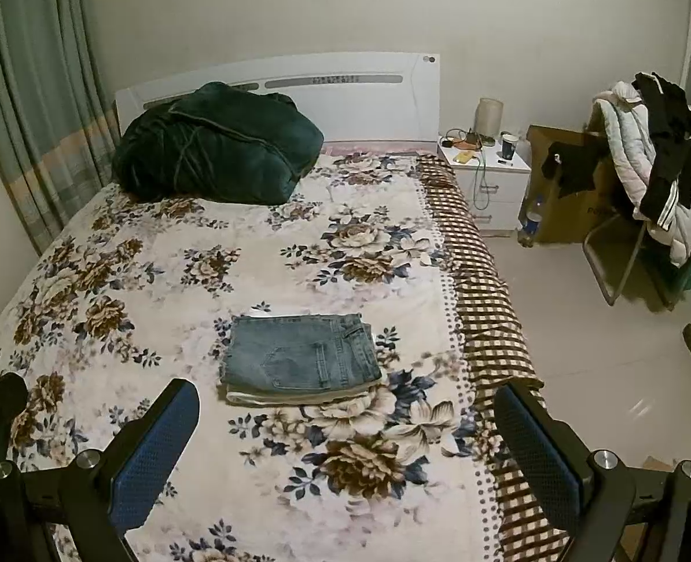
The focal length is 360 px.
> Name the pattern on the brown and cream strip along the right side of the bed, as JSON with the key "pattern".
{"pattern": "checked"}
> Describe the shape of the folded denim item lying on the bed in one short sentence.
The folded denim is roughly rectangular.
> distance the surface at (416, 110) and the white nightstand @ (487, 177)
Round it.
0.5 meters
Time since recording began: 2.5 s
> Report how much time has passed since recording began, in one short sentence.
2.5 s have passed since recording began.
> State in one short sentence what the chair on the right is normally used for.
A chair is normally used for sitting on.
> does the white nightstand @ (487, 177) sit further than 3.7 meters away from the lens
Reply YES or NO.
NO
